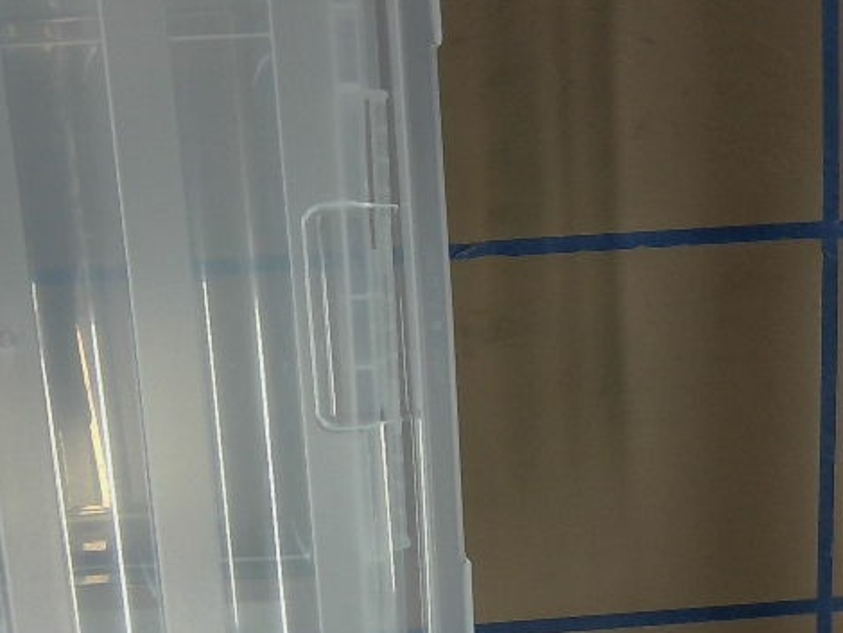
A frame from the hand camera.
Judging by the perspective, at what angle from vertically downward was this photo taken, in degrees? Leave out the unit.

6

